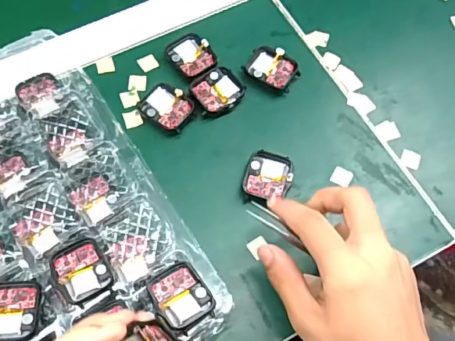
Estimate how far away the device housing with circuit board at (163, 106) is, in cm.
38.7
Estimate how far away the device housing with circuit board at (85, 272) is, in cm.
32.0
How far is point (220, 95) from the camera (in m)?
0.388
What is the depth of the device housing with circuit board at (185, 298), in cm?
30.9
